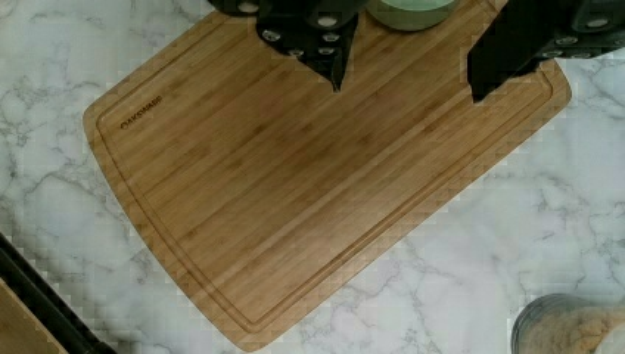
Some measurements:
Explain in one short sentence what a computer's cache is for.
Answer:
A cache keeps recently or often used data close at hand so the computer can get to it faster.
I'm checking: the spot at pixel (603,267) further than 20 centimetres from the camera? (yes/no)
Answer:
yes
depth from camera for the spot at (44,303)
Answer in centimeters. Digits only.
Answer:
36
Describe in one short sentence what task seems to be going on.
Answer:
A gripper with black fingers is held over a cutting board near a greenish round object, perhaps to pick it up or having just put it down.
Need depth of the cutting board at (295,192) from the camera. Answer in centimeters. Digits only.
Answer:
44
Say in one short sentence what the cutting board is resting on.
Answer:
The cutting board is resting on a white surface with grey marble-like veins.
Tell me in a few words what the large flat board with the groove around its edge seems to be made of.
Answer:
Wood, possibly bamboo
